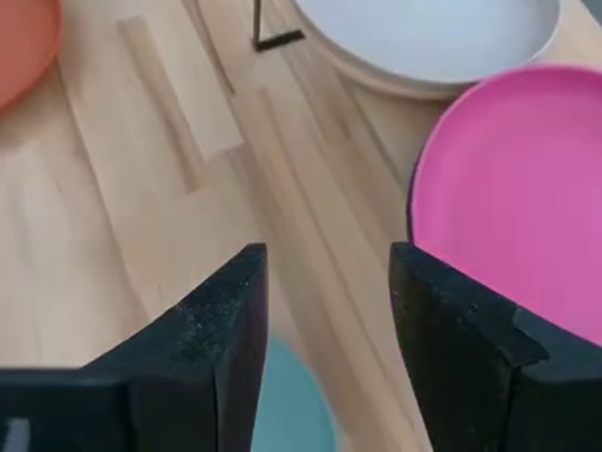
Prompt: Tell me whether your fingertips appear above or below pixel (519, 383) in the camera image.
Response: above

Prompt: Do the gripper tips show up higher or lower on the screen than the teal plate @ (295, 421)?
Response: higher

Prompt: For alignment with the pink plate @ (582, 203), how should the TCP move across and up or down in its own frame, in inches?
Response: 6.6 inches right and 2.6 inches down

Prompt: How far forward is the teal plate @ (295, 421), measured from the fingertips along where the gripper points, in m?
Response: 0.197 meters

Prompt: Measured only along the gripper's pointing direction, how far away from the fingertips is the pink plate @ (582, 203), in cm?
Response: 18.2 centimeters

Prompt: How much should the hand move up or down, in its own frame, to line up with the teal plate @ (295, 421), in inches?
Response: 10.0 inches down

